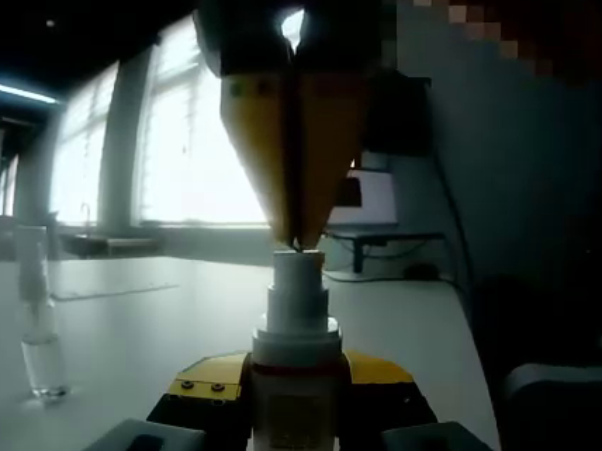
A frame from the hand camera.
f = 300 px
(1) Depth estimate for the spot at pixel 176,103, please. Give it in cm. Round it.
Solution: roughly 201 cm
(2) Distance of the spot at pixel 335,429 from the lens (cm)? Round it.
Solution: roughly 8 cm
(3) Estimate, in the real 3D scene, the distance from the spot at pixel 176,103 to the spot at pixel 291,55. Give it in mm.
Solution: roughly 2307 mm
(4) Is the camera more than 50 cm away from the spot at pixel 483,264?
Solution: yes
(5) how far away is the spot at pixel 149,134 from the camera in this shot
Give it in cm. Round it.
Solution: roughly 212 cm
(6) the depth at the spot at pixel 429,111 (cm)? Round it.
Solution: roughly 109 cm
